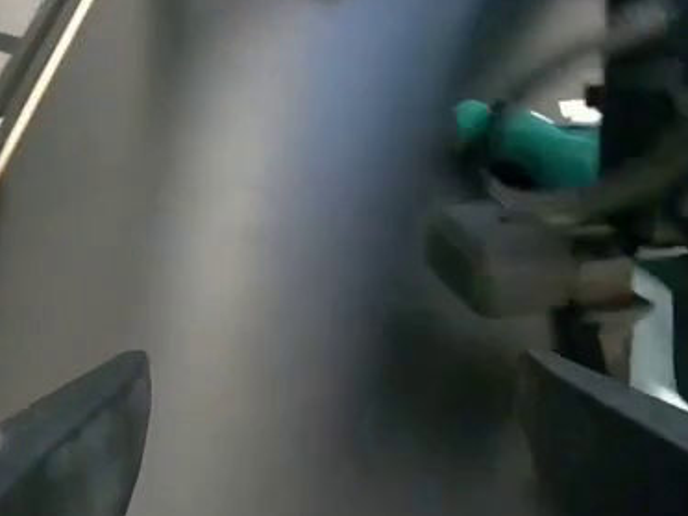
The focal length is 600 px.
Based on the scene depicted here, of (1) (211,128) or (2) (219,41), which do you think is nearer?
(1) (211,128)

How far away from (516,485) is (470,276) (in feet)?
0.331

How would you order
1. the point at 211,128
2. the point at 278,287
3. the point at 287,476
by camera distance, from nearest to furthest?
the point at 287,476 < the point at 278,287 < the point at 211,128

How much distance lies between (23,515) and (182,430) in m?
0.185

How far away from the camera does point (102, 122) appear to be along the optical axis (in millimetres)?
318

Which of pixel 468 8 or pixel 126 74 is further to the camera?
pixel 468 8

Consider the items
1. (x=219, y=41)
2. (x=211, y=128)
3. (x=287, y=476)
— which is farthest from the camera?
(x=219, y=41)

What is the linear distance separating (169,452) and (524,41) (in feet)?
1.287

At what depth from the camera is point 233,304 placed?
0.902 ft

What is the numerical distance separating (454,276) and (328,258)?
80mm

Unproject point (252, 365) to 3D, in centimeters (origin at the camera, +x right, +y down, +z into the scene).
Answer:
(-4.1, 4.7, 26.0)

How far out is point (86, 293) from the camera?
259 mm

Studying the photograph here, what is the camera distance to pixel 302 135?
35.0 cm

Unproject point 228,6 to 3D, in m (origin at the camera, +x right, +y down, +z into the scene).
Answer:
(-0.079, -0.169, 0.406)

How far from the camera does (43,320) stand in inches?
9.69

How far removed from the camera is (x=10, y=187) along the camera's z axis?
0.916 feet

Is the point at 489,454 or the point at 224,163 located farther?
the point at 224,163

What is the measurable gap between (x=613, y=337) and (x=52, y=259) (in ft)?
0.795

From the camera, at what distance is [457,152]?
0.375 meters

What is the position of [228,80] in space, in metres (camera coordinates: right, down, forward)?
(-0.070, -0.106, 0.362)

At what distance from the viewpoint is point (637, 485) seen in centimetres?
8.0

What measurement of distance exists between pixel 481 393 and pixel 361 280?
0.255ft

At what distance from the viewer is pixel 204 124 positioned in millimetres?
335
